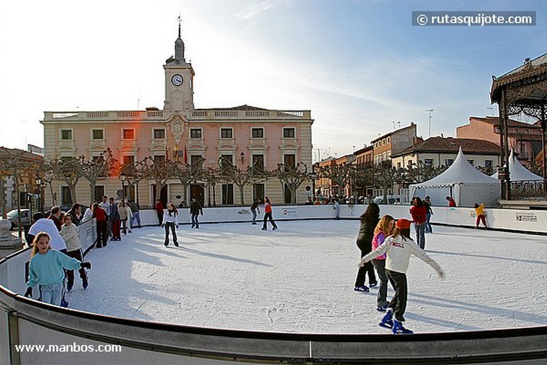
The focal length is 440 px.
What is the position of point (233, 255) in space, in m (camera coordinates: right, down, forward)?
(-1.04, 1.91, 11.59)

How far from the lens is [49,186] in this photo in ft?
127

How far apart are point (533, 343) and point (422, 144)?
153ft

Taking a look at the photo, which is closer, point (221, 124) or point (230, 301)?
point (230, 301)

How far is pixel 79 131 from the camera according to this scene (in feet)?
131

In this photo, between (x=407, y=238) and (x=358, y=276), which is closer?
(x=407, y=238)

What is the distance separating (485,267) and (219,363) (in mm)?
8250

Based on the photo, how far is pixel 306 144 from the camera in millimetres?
41188

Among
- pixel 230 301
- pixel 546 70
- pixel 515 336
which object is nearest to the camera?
pixel 515 336

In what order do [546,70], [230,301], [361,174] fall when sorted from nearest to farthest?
[230,301] → [546,70] → [361,174]

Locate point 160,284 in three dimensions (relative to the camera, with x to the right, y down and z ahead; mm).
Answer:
(-2033, 1836, 7988)

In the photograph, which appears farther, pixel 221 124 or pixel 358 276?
pixel 221 124

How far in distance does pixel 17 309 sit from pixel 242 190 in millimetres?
31061

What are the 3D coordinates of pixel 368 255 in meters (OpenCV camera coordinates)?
(1.17, 0.90, 5.46)

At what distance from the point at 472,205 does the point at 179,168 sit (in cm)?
2328

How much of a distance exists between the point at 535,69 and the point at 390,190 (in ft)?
107

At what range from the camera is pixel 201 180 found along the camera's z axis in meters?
36.3

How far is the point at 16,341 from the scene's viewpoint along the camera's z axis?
10.9 ft

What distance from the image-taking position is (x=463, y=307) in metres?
6.22

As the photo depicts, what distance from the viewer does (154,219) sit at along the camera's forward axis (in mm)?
22922

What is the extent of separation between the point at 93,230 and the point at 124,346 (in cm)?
1222

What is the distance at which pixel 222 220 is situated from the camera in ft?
79.7

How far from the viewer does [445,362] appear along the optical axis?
2.53 meters
